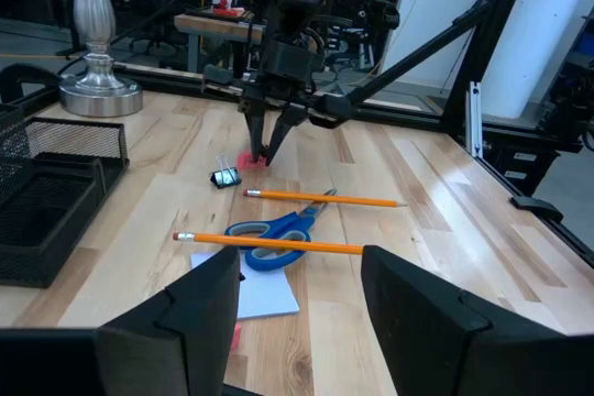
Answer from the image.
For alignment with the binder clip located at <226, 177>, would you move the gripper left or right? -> I'd say left.
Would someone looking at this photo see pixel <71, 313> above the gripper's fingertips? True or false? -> False.
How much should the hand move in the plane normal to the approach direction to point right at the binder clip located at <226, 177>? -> Move 6.5 cm to the left and 6.3 cm down.
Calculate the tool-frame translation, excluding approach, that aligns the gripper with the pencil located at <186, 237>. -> The in-plane displacement from the gripper axis to the pencil located at <186, 237> amounts to 8.6 cm to the left and 8.3 cm down.
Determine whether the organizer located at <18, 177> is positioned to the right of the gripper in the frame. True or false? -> False
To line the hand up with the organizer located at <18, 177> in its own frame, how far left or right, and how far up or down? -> The sideways and vertical offset from the gripper's axis to the organizer located at <18, 177> is 23.2 cm to the left and 3.0 cm down.
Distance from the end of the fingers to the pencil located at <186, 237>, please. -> The gap is 22.7 cm.
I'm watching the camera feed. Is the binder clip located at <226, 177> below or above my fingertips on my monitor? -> In the photo, the binder clip located at <226, 177> is above the fingertips.
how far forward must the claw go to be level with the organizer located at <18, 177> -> Estimated 20.0 cm.
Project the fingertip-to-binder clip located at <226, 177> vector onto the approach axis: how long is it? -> Estimated 31.6 cm.
